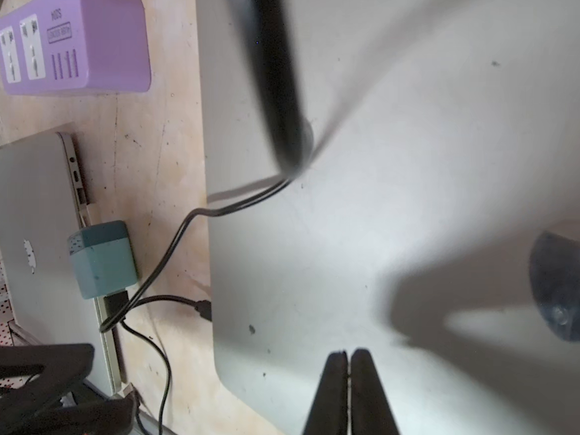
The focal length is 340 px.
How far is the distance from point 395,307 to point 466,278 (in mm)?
26

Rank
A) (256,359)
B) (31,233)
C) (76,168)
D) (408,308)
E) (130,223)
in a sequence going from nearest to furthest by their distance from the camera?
1. (408,308)
2. (256,359)
3. (130,223)
4. (76,168)
5. (31,233)

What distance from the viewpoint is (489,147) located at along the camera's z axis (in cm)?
7.5

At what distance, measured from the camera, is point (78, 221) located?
301 millimetres

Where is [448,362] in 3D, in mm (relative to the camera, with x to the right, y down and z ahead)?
(48, 40, 97)

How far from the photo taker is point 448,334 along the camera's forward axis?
95 mm

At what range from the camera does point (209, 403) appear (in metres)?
0.235

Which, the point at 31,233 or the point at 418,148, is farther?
the point at 31,233

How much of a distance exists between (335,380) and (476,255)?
4.7 cm

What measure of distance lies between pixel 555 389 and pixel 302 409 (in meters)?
0.102

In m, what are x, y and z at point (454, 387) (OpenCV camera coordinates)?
(0.050, 0.047, 0.098)

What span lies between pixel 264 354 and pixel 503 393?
10.1 cm

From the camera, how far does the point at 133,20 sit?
19.2 cm

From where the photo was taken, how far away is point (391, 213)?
98 mm

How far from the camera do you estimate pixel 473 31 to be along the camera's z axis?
0.234 feet

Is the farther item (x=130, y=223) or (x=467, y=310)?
(x=130, y=223)

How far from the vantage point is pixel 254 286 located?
0.509 feet

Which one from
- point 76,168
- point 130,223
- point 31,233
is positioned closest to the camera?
point 130,223

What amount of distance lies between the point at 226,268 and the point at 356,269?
0.076 m

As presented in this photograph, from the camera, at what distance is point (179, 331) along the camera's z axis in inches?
9.57

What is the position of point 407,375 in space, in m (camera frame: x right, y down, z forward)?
(0.039, 0.048, 0.109)

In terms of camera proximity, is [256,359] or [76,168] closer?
[256,359]

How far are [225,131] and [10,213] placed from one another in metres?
0.411
